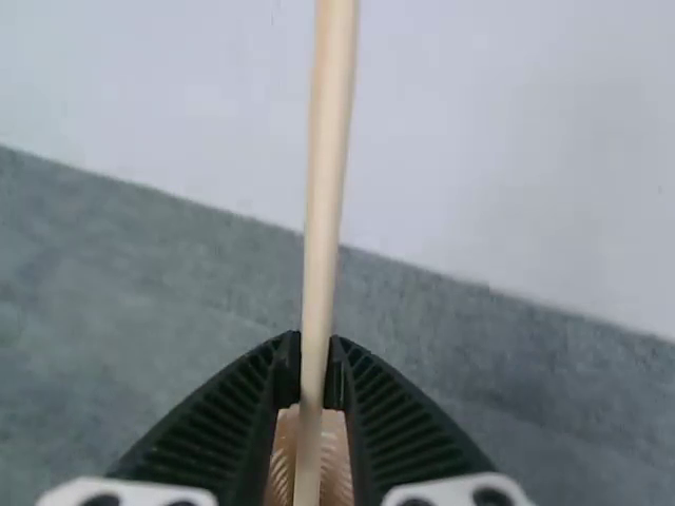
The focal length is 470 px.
The pale wall at pixel 506,127 lies at roughly 30.3 centimetres from the camera.
In camera coordinates, the spot at 350,260 has a depth of 42.3 centimetres.
Of the two, the spot at 544,54 and the spot at 644,182, the one nearest the camera is the spot at 544,54.
Relative to the camera, the spot at 167,337 sits at a depth of 36.0 centimetres.
The camera's distance to the spot at 645,411 comes out to 35.8 centimetres.
A straight line from the spot at 644,182 to the pale wall at pixel 506,127 would be 9.5 centimetres long.
The spot at 174,88 sits 36.0 centimetres from the camera.
The 3D distance between the spot at 167,337 and the spot at 174,88 comes to 18.9 centimetres.
